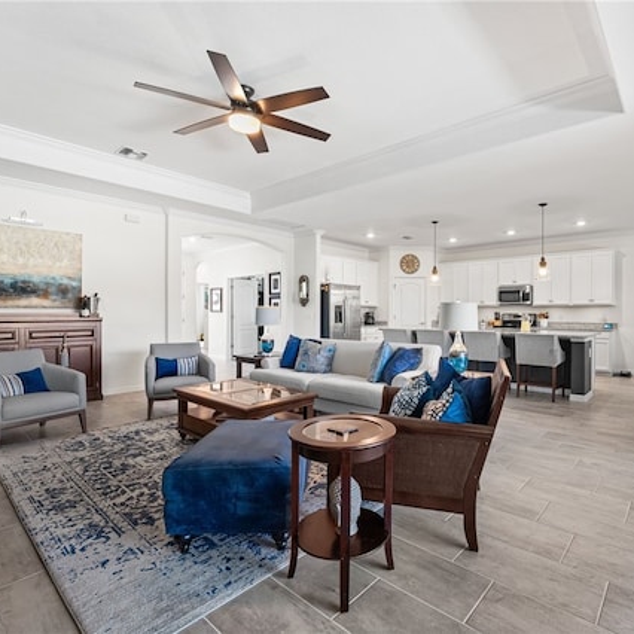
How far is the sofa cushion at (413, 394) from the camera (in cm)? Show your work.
Endpoints: (424, 371), (405, 416)
Actual span ≈ 29.4 cm
Span in the image = √((424 - 405)² + (416 - 371)²) = 49 px
Focal length ≈ 410 px
Depth = focal length · actual span / span in the image = 410 · 29.4 / 49 = 246.0 cm
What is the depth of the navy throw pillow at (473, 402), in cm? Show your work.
Endpoints: (474, 377), (475, 424)
Actual span ≈ 25.9 cm
Span in the image = √((475 - 474)² + (424 - 377)²) = 47 px
Depth = focal length · actual span / span in the image = 410 · 25.9 / 47 = 225.9 cm
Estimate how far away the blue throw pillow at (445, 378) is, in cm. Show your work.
Endpoints: (430, 397), (458, 370)
Actual span ≈ 22.9 cm
Span in the image = √((458 - 430)² + (397 - 370)²) = 39 px
Depth = focal length · actual span / span in the image = 410 · 22.9 / 39 = 240.7 cm
